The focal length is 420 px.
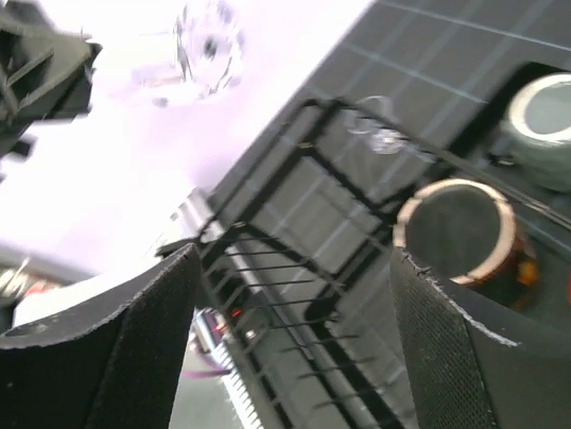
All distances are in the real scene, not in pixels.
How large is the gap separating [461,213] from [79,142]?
2.224 feet

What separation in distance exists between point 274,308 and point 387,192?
0.789 feet

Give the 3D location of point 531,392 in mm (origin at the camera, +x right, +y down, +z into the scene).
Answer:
(36, 26, 59)

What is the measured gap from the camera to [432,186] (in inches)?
15.47

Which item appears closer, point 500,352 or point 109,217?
point 500,352

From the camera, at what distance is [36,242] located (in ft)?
2.731

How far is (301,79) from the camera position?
0.846 meters

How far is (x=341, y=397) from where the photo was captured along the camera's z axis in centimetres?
49.5

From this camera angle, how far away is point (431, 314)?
0.104m

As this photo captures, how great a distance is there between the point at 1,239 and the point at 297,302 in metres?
0.592

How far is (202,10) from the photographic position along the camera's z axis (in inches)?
10.26

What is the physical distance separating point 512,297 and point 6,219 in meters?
0.834

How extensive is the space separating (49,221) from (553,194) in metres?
0.843

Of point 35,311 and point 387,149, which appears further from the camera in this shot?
point 387,149

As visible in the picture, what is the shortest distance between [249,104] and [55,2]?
373 mm

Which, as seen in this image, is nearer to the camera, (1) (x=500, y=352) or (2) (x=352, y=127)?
(1) (x=500, y=352)

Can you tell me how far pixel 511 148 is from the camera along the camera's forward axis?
499mm

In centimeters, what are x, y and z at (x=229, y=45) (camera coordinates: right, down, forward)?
(-3.8, -11.7, 28.6)

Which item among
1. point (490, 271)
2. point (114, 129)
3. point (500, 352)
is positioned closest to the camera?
point (500, 352)

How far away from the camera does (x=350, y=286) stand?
566mm

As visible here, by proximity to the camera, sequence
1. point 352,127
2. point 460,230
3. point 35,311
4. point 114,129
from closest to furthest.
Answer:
point 460,230, point 35,311, point 352,127, point 114,129

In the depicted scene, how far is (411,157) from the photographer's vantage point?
0.591 m

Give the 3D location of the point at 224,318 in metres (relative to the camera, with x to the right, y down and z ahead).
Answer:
(-0.095, 0.162, 0.659)
